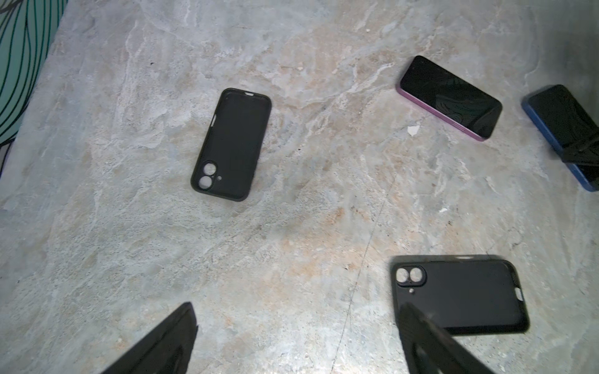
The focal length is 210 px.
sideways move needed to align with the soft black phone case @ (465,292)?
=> 203 millimeters to the right
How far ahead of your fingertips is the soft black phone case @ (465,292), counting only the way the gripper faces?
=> 108 millimeters
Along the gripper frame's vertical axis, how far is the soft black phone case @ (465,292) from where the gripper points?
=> 122 millimeters down
